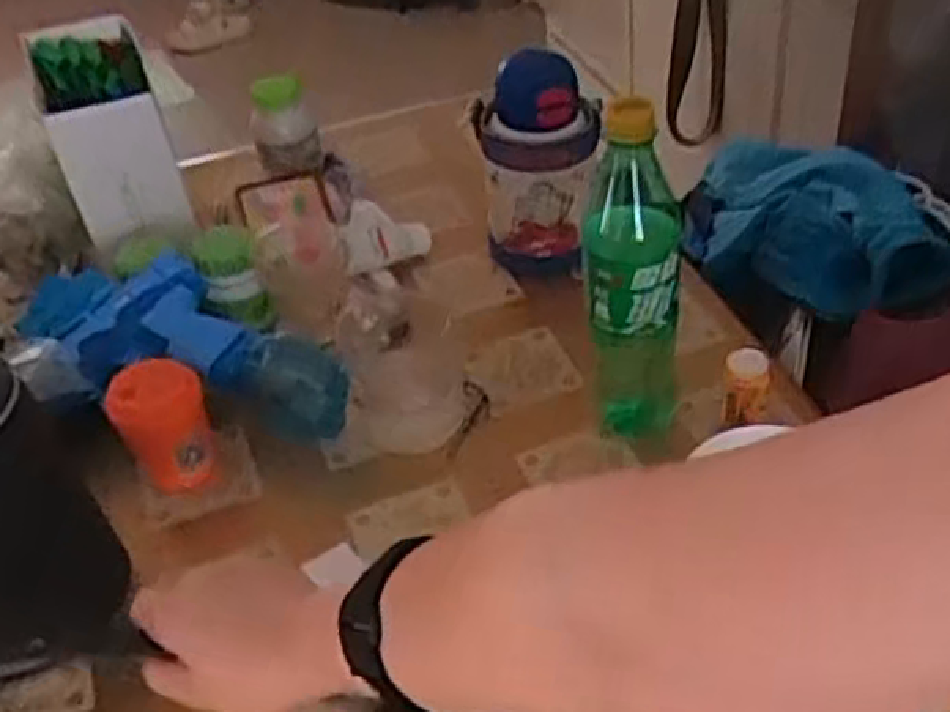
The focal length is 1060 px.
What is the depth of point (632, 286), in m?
0.66
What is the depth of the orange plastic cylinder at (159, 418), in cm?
71.9
